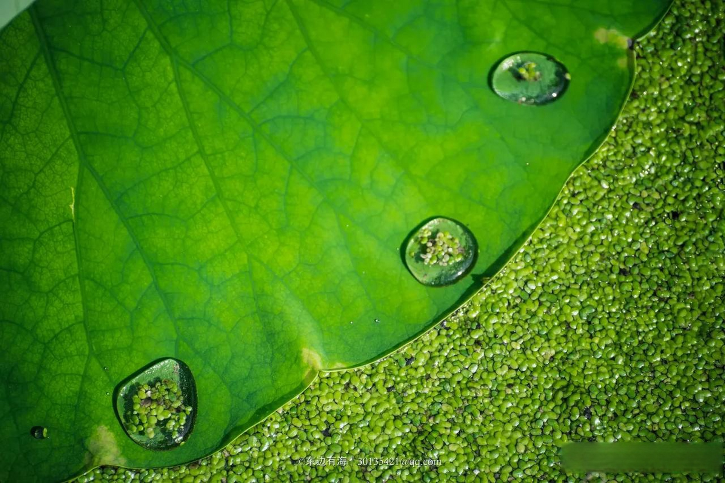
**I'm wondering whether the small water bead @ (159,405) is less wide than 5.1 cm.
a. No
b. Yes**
b

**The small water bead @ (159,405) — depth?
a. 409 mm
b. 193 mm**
b

